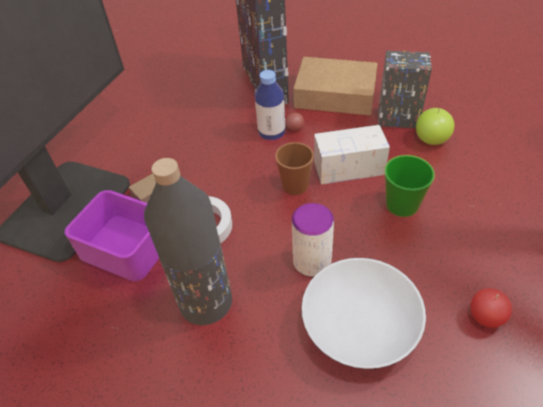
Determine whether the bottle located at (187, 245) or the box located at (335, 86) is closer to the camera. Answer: bottle
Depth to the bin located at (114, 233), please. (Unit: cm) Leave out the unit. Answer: 92.6
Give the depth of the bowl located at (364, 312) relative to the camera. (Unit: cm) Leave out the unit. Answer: 78.6
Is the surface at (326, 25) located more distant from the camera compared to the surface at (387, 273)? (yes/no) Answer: Yes
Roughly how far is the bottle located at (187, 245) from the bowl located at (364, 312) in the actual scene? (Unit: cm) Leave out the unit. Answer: 32.0
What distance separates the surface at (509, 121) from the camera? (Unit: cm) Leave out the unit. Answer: 107.8
